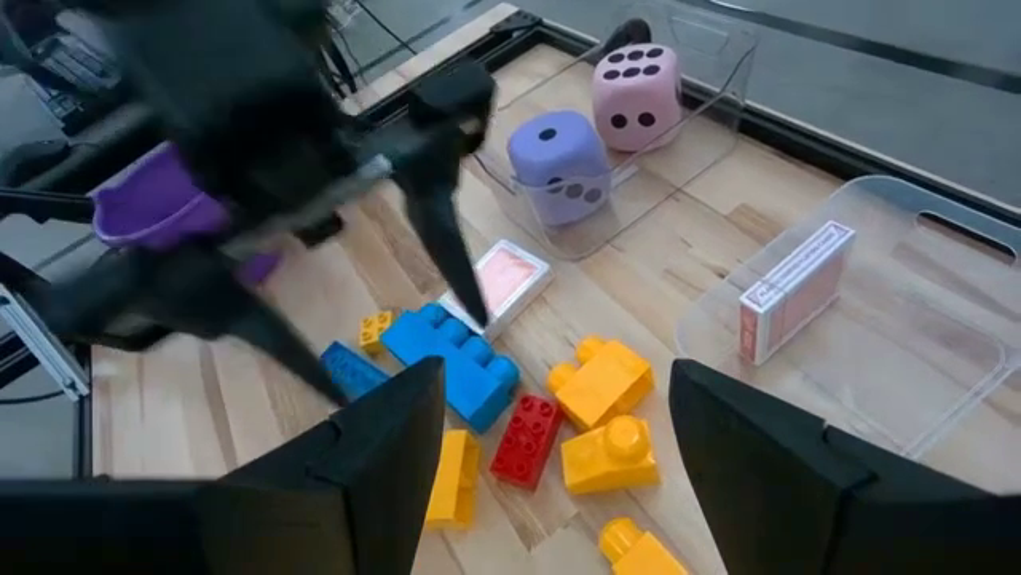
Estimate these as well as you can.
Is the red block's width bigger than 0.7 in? Yes.
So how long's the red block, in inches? About 2.6 in.
